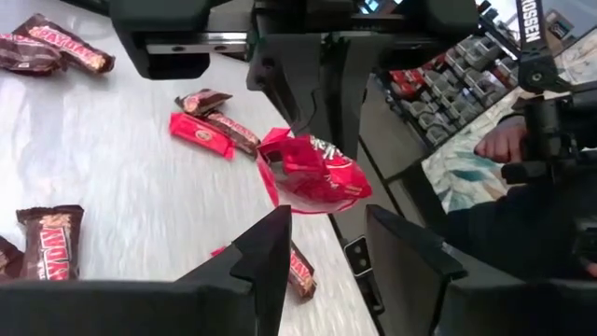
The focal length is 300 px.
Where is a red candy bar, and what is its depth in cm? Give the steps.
Location: (193, 130)
Endpoints: (171, 120), (233, 148)
Apparent size = sqrt((233 - 171)**2 + (148 - 120)**2) = 68 px
Real size ~ 8.5 cm
Depth = focal length * real size / apparent size = 300 * 8.5 / 68 = 37.5 cm
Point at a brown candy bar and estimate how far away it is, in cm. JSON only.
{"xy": [38, 28], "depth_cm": 34.4}
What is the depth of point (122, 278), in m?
0.26
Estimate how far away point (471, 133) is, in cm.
197.7
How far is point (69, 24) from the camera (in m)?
0.40
